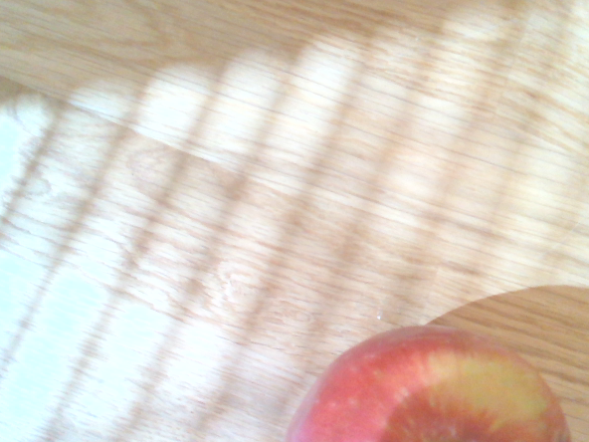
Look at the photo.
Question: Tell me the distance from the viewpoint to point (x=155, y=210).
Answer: 167 millimetres

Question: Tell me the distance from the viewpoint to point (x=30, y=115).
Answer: 169 millimetres

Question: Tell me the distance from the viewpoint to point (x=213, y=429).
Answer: 162 millimetres

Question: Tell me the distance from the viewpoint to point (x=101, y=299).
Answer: 165 millimetres

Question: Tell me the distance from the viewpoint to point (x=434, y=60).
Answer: 181 millimetres

